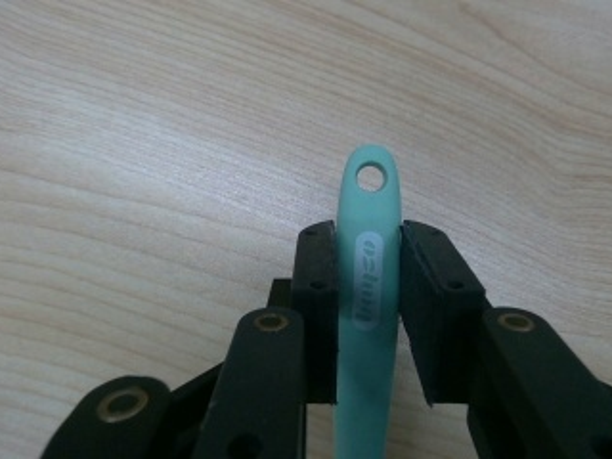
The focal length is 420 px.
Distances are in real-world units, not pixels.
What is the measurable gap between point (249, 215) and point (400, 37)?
0.081 m

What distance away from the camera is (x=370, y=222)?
99mm

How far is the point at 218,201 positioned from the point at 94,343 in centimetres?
5.9

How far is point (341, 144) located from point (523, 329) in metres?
0.089

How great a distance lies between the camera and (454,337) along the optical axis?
0.074m

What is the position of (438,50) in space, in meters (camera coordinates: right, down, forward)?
(0.046, -0.062, 0.141)

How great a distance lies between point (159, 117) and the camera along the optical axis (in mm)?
144

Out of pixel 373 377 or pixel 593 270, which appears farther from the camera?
pixel 593 270

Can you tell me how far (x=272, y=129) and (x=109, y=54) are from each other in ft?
0.208

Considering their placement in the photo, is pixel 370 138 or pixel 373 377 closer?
pixel 373 377

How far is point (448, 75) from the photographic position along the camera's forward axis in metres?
0.140

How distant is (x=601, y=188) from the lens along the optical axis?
0.131 meters

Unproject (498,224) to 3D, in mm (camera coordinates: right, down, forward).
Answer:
(63, -2, 131)

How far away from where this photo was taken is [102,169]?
0.142 meters

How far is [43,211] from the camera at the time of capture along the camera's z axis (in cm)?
14.1

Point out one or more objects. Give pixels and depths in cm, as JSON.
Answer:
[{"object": "teal handle", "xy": [368, 201], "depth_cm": 9.9}]

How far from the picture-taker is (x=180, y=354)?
0.132 meters

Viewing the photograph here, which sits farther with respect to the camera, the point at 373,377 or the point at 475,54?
the point at 475,54
